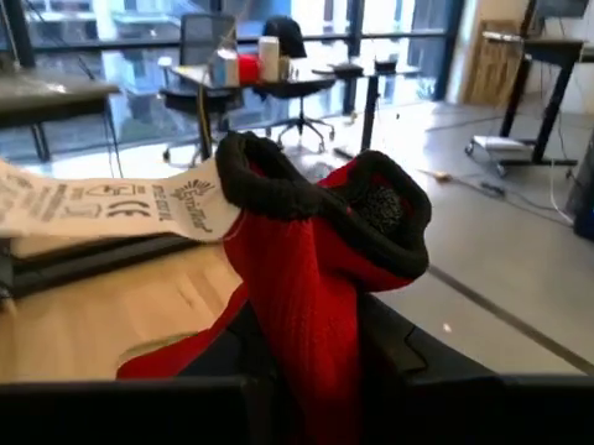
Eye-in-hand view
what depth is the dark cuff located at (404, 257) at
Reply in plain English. The dark cuff located at (404, 257) sits about 3.4 inches away.
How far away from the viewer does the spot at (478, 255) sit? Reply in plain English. I'd say 85.6 inches.
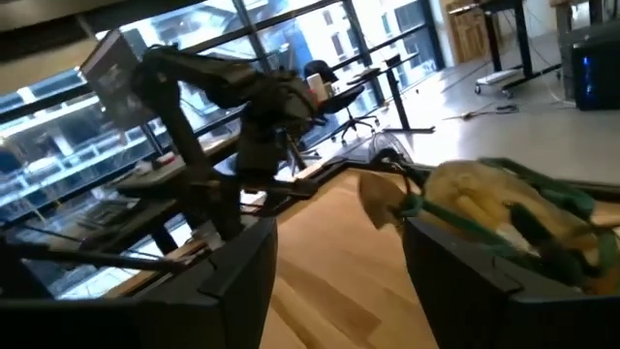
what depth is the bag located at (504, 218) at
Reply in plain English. The bag located at (504, 218) sits about 11.8 inches away.
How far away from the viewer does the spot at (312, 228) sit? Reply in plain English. I'd say 26.9 inches.
